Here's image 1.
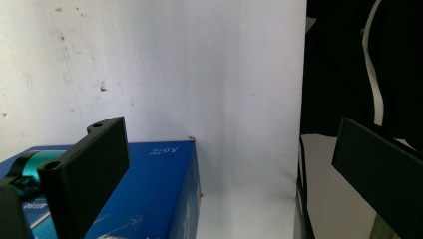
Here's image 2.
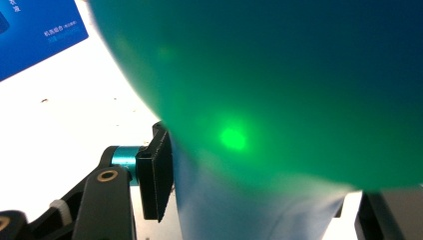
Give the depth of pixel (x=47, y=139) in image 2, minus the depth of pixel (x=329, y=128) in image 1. -8 in
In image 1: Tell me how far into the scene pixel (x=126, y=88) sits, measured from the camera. 11 in
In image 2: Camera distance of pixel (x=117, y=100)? 9 in
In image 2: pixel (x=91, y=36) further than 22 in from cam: no
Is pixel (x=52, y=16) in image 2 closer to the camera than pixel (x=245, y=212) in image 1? yes
